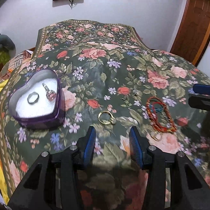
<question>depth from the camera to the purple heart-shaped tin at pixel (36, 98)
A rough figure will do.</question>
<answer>About 120 mm.</answer>
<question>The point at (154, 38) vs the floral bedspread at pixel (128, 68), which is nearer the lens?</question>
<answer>It looks like the floral bedspread at pixel (128, 68) is nearer.</answer>
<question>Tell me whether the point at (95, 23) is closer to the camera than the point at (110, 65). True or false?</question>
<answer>False.</answer>
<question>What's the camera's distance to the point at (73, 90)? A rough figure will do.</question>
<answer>It's about 164 mm away.</answer>
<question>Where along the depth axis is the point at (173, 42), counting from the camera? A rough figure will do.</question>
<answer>Roughly 1447 mm from the viewpoint.</answer>
